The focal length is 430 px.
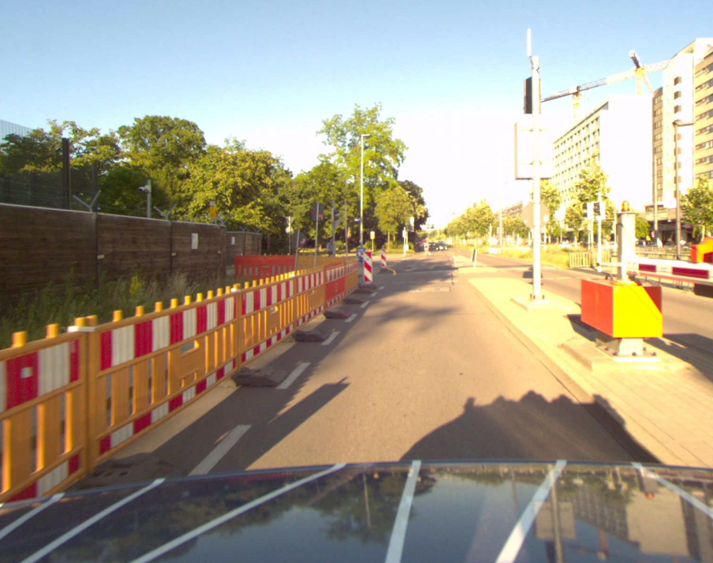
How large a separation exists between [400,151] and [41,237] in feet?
175

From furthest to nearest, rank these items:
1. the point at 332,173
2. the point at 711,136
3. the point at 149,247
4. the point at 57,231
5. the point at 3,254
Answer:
the point at 711,136 > the point at 332,173 > the point at 149,247 > the point at 57,231 > the point at 3,254

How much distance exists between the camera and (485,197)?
57142 mm

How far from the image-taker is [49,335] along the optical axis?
7.12m

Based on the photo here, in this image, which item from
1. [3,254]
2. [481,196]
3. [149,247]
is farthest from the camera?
[481,196]

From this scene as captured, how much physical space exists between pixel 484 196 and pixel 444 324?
5306 cm

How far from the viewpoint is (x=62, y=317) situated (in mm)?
7758

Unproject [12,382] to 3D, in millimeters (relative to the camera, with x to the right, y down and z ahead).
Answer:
(-1790, 521, 2637)

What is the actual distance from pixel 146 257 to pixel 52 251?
2.45 metres

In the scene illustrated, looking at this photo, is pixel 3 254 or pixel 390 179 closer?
pixel 3 254

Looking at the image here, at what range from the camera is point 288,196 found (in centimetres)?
4824

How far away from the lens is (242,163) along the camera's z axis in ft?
98.8

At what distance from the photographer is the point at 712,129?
222ft

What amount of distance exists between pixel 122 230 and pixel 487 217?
52.6 meters

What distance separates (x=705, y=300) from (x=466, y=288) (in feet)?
37.9

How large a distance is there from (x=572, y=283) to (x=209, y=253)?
12.1 m

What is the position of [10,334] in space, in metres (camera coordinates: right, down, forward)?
(-4.79, 0.70, 6.94)

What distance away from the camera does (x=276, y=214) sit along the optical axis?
154 ft

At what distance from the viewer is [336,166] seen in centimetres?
5893

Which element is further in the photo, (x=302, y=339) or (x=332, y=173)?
(x=332, y=173)

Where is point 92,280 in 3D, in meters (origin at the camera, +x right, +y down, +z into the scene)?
(-4.94, -0.06, 9.11)

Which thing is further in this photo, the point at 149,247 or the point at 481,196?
the point at 481,196

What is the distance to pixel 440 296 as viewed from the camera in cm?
1265
